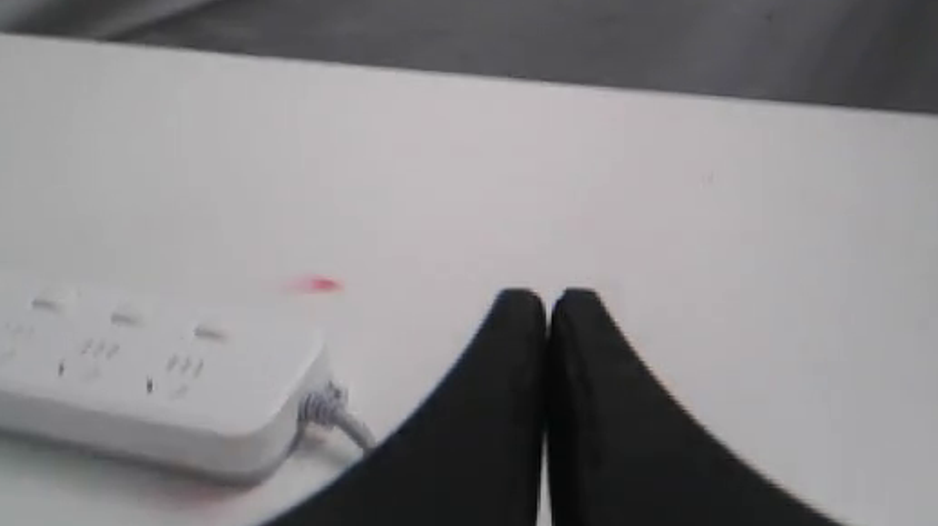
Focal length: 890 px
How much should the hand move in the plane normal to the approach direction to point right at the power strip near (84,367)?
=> 18.3 cm to the left, 13.8 cm down
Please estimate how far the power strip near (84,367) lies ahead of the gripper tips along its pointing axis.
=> about 21.5 cm
